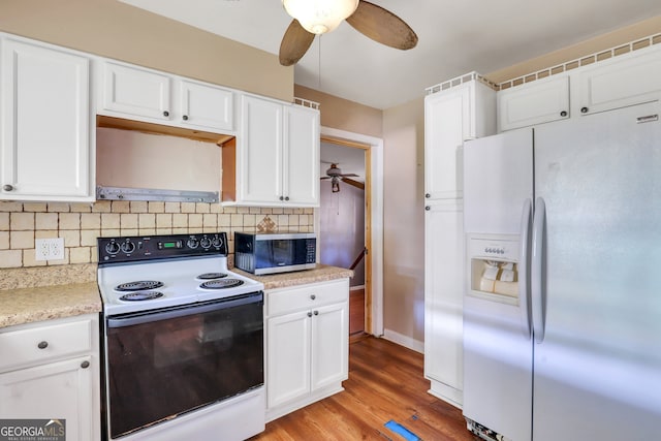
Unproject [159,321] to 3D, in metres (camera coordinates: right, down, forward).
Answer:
(-0.83, 0.49, 1.56)

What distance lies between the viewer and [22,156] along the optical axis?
1532 millimetres

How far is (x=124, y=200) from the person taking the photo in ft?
6.52

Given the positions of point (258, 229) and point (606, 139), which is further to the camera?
point (258, 229)

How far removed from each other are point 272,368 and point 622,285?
1.85 metres

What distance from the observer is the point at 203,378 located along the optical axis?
1.71 meters

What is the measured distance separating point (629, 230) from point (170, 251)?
245cm

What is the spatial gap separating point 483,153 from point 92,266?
94.3 inches

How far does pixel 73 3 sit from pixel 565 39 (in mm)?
3001

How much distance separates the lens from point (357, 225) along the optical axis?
19.5 feet

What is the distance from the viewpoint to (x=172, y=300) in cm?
160

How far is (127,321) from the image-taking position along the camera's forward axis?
148cm

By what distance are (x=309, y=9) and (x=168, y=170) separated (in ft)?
4.90

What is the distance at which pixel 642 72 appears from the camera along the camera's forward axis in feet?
5.76

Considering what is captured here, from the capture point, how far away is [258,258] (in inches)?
84.2

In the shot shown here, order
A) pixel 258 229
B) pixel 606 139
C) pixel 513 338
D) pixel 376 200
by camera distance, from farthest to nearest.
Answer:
pixel 376 200 → pixel 258 229 → pixel 513 338 → pixel 606 139

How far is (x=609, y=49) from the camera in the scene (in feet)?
6.40

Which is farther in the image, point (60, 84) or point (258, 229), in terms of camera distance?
point (258, 229)

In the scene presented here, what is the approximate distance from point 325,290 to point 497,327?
1.07 meters

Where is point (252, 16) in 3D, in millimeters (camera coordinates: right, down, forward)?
(-474, -1243, 1953)

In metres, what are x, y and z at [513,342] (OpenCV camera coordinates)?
(0.99, 0.66, 1.74)

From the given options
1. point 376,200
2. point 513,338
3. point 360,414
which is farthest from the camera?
point 376,200

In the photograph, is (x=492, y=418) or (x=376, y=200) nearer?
(x=492, y=418)
